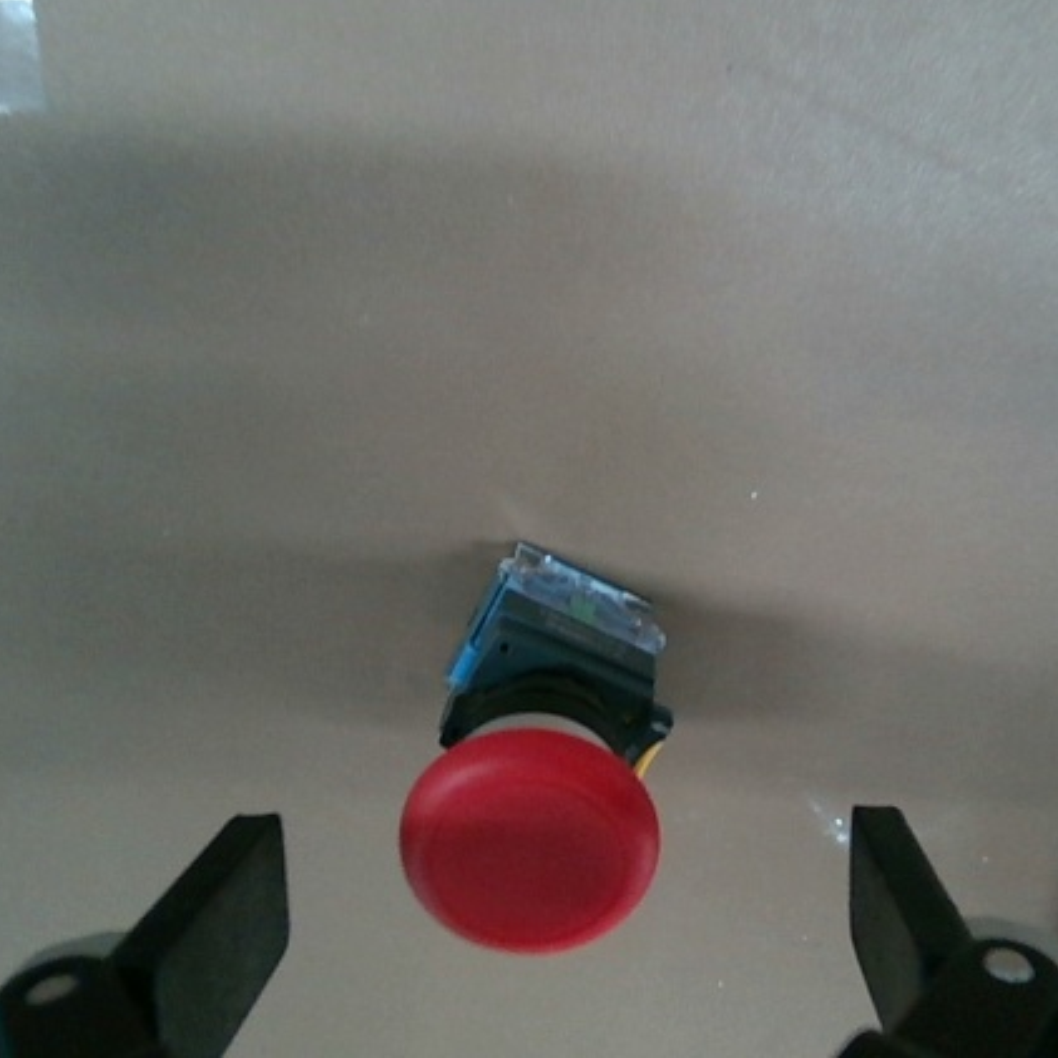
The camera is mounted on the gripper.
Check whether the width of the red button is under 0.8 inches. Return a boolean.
False
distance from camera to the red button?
5.5 inches
